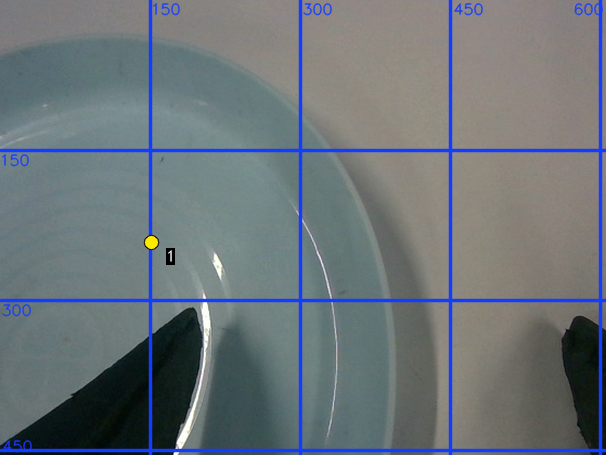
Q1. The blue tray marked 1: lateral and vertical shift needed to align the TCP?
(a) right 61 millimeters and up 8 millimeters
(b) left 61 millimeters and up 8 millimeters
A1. (b) left 61 millimeters and up 8 millimeters

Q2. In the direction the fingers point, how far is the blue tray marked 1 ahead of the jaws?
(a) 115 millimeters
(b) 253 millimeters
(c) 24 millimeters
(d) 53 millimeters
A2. (c) 24 millimeters

